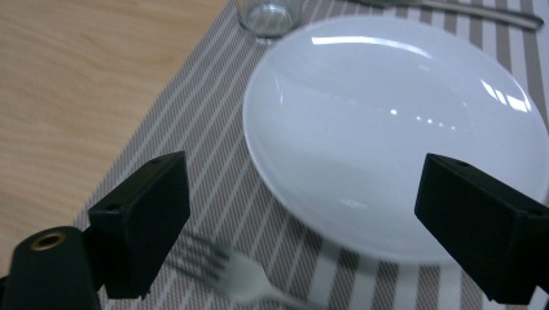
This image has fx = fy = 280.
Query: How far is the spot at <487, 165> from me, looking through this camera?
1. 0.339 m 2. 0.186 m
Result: 2. 0.186 m
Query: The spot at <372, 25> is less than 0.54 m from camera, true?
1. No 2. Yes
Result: 2. Yes
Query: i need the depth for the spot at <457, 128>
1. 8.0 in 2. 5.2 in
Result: 1. 8.0 in
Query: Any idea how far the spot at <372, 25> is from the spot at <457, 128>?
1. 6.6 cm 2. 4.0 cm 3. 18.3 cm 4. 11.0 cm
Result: 4. 11.0 cm
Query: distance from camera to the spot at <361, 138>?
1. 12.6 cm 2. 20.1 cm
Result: 2. 20.1 cm
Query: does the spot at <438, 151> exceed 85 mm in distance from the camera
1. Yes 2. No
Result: 1. Yes
